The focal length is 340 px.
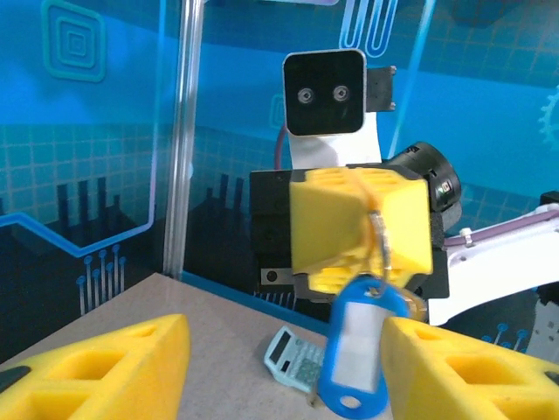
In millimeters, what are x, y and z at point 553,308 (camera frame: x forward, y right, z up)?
(360, 293, -106)

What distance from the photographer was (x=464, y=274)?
0.945 feet

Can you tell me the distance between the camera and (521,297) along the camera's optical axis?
0.672 meters

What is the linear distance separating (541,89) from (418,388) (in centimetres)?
71.8

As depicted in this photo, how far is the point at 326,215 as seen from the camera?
0.110 metres

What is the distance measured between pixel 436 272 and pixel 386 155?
0.579 meters

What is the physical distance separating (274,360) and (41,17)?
26.84 inches

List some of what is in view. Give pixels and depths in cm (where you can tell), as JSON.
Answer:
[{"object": "key", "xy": [358, 348], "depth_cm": 9.5}, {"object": "small pale calculator", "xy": [293, 357], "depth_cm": 66.8}, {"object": "keyring", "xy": [381, 247]}]

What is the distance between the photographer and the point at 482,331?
28.11 inches

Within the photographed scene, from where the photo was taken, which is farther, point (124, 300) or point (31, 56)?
point (124, 300)

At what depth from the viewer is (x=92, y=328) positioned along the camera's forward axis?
687 mm

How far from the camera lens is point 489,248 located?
0.292m

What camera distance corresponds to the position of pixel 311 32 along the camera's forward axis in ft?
2.292

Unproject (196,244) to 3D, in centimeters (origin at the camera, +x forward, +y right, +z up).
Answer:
(93.9, -22.7, -9.7)

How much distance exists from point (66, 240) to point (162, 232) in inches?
11.18

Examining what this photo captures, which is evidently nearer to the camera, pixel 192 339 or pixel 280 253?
pixel 280 253

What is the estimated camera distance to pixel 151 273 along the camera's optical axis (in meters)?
0.907

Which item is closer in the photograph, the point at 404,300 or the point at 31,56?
the point at 404,300
